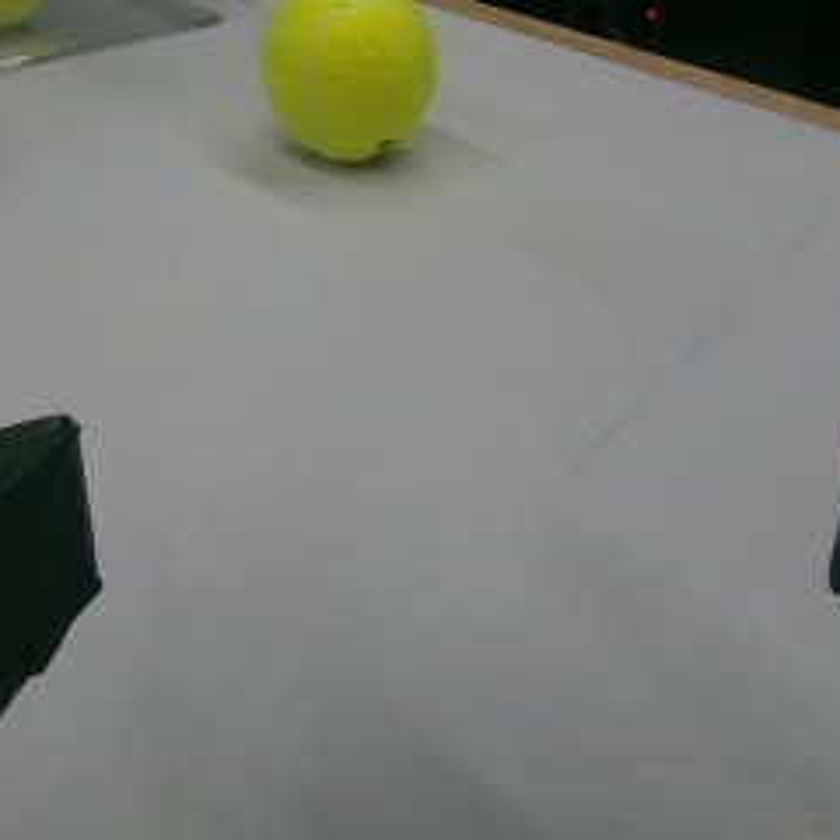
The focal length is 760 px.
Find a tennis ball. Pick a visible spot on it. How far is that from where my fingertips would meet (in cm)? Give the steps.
Where the fingertips would meet: pixel (458, 463), depth ≈ 11.2 cm
Tennis ball: pixel (351, 47), depth ≈ 25.7 cm
Forward = object depth - fingertip depth = 25.7 - 11.2 = 14.5 cm
Right of the fingertips ≈ -2.4 cm
Down from the fingertips ≈ -13.2 cm
Straight-line distance = √(forward² + right² + down²) = √(14.5² + (-2.4)² + (-13.2)²) = 19.8 cm
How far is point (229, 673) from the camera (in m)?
0.14
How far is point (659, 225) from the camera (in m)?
0.28
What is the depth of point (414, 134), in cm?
32.4
